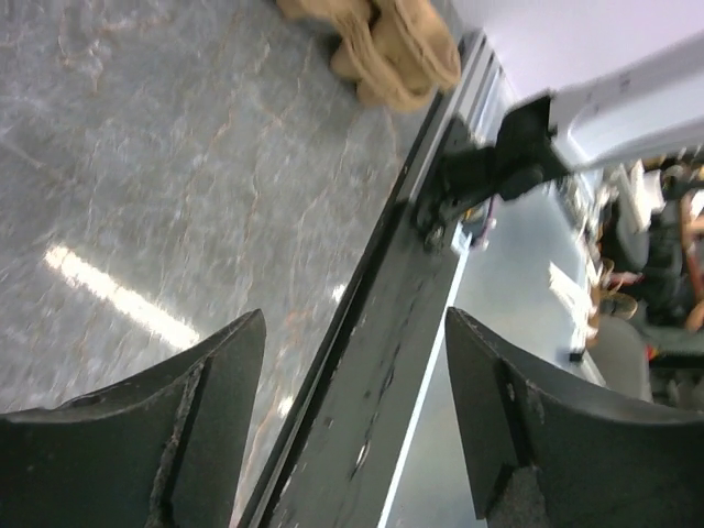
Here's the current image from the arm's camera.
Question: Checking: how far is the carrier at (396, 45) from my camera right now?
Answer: 35.7 centimetres or so.

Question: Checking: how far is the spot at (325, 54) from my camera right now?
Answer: 40.4 centimetres or so.

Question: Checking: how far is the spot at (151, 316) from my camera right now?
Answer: 26.2 centimetres or so.

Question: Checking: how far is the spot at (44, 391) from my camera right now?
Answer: 22.0 centimetres or so.

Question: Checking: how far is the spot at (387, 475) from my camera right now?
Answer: 39.8 centimetres or so.

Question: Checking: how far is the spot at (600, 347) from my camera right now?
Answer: 110.3 centimetres or so.

